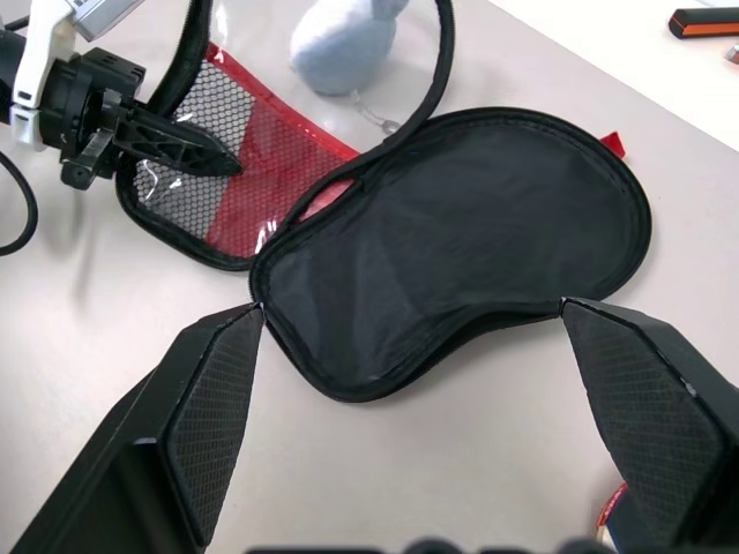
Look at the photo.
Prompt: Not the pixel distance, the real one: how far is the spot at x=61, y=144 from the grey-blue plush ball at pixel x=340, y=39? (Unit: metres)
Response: 0.201

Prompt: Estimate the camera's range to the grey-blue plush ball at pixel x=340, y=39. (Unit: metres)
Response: 0.334

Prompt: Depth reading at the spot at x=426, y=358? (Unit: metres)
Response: 0.237

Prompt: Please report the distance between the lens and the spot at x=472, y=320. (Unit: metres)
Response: 0.237

